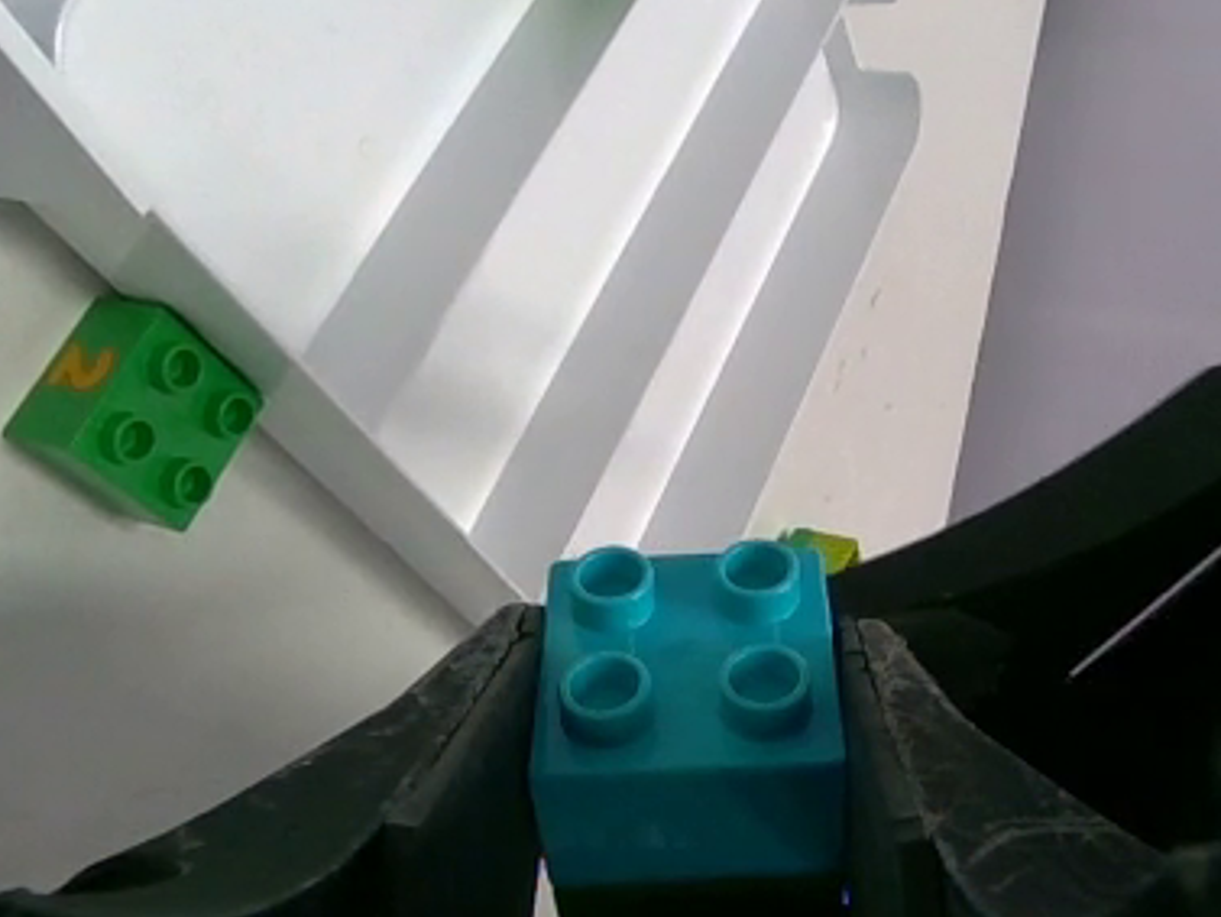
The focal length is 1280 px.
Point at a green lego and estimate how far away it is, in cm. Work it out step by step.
Position in the image: (137, 409)
Edge pixels: (58, 355), (224, 462)
Size in the image = sqrt((224 - 58)**2 + (462 - 355)**2) = 197 px
Physical size ~ 3.5 cm
Distance from the camera = focal length * physical size / size in the image = 1280 * 3.5 / 197 = 22.7 cm
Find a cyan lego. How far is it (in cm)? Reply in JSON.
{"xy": [691, 746], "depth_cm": 12.4}
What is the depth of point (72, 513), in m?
0.244
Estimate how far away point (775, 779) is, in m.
0.123
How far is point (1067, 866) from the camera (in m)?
0.076
